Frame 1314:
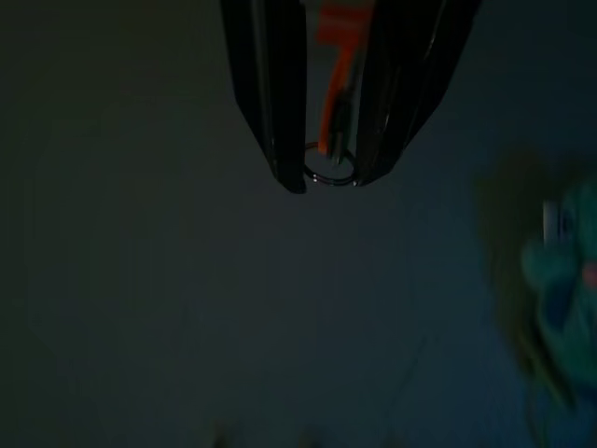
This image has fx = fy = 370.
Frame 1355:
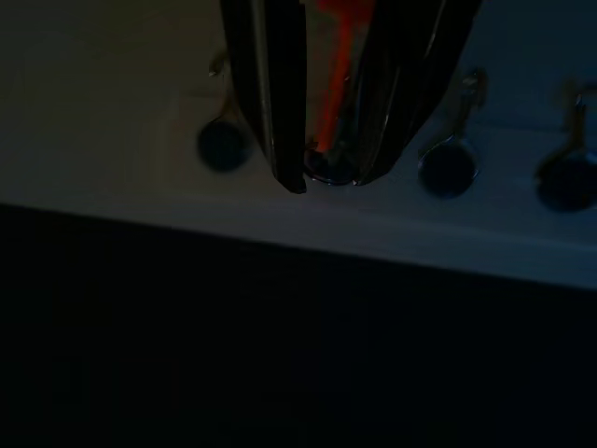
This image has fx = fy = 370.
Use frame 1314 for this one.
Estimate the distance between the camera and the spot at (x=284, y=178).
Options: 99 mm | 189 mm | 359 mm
99 mm
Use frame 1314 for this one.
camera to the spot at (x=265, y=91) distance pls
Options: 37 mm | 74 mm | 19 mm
74 mm
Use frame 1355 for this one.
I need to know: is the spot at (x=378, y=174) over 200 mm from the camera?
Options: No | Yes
No
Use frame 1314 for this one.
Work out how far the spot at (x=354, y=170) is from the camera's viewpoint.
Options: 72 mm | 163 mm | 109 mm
109 mm
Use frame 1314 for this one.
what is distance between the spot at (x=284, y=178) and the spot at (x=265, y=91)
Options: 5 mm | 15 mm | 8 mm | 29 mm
29 mm
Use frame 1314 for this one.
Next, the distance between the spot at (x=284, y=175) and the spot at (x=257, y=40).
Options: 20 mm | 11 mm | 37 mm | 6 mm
37 mm
